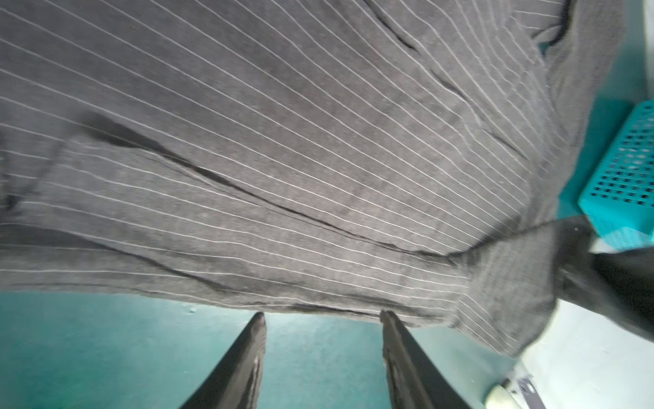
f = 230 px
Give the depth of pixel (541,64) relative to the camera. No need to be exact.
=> Around 27cm.
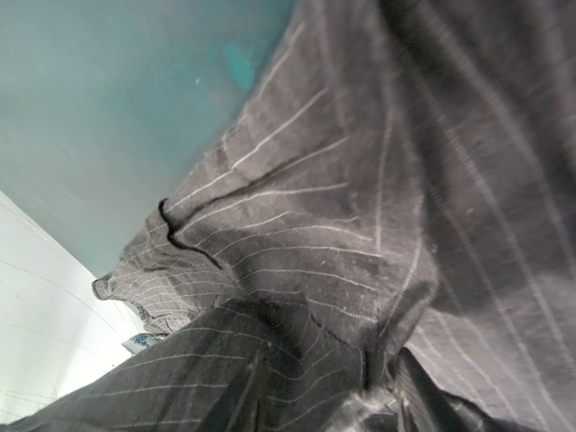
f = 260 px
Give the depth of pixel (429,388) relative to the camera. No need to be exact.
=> Around 7cm.
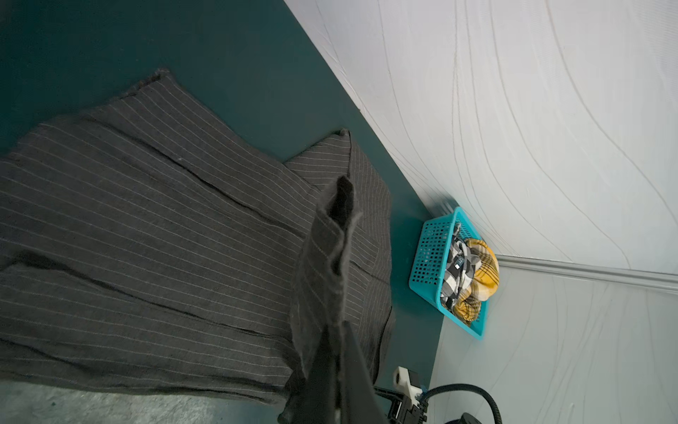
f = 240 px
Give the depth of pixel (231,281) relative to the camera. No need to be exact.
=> Around 34cm.
